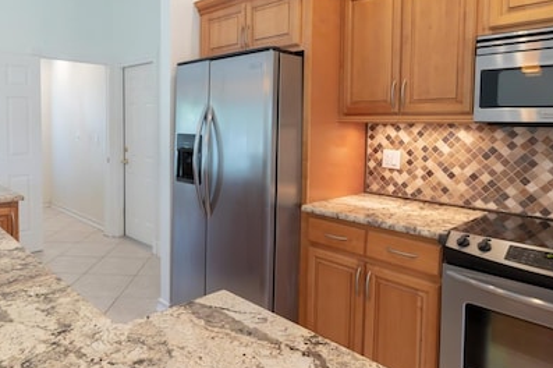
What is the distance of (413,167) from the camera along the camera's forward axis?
2701 mm

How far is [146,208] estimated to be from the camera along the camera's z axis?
4.64 meters

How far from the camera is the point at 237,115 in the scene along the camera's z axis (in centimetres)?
242

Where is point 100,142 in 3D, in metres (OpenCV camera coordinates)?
(-2.26, -0.53, 5.15)

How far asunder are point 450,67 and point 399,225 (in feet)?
2.84

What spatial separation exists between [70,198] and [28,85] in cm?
233

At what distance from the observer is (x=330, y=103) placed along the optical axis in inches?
101

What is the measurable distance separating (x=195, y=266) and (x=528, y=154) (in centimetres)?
204

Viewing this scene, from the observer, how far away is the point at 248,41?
2.64 metres

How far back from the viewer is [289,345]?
898mm

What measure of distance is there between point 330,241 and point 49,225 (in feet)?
15.0

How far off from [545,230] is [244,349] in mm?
1759

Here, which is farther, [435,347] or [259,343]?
[435,347]

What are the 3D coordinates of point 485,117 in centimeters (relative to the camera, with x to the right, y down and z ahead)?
(99, -33, 210)

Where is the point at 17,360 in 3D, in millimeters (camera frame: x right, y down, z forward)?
(-507, 341, 803)

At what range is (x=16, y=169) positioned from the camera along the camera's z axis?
4.13 metres

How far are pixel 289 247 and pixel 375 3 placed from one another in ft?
4.92

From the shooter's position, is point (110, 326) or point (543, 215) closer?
point (110, 326)

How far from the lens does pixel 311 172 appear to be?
8.19ft

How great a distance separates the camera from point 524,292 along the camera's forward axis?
178 centimetres

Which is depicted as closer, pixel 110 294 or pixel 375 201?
pixel 375 201

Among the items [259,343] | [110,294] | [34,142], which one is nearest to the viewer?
[259,343]

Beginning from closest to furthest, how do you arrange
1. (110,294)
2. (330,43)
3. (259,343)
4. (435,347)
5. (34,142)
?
(259,343), (435,347), (330,43), (110,294), (34,142)
